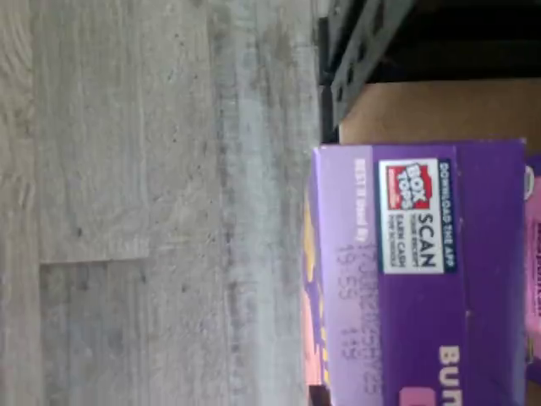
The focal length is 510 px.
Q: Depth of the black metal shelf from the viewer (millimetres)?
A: ~248 mm
